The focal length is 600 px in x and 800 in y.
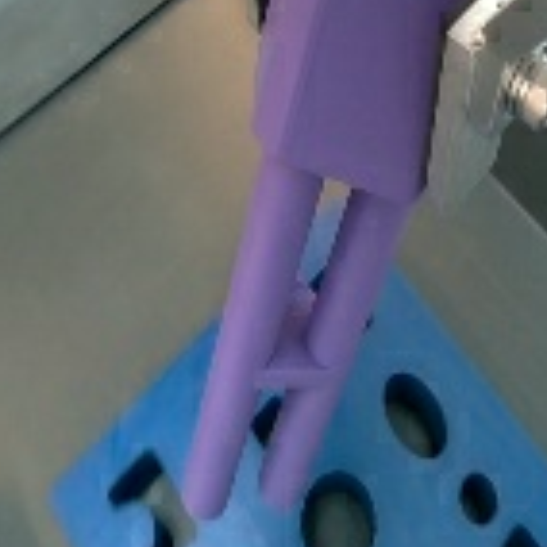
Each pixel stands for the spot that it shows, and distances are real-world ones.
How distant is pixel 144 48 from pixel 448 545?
1.295 ft

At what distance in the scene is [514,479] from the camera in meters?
0.351

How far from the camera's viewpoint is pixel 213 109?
51.3cm

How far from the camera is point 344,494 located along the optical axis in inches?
15.59

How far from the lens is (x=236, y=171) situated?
1.614 ft

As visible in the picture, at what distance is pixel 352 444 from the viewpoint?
1.199ft

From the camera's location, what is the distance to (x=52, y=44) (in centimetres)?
51.7

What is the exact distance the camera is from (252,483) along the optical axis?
0.364 metres

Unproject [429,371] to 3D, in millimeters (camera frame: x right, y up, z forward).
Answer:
(98, -46, 376)

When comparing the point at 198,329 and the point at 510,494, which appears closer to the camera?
the point at 510,494

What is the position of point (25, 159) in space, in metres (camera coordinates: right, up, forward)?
(-0.202, 0.071, 0.509)

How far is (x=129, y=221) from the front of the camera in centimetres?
48.4

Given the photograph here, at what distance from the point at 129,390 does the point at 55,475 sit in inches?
2.37

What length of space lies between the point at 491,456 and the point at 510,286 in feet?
0.405

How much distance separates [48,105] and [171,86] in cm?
10.4

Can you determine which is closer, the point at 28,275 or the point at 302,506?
the point at 302,506

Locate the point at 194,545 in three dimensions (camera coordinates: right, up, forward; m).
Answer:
(-0.043, -0.114, 0.355)

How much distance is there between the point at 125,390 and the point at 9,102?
8.46 inches

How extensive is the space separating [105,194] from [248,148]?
0.382ft

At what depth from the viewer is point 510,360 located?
1.393 feet

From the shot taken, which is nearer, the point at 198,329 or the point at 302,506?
the point at 302,506

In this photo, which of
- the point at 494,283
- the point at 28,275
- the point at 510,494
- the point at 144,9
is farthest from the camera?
the point at 144,9

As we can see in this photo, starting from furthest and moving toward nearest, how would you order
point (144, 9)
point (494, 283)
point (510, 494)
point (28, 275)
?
point (144, 9)
point (28, 275)
point (494, 283)
point (510, 494)
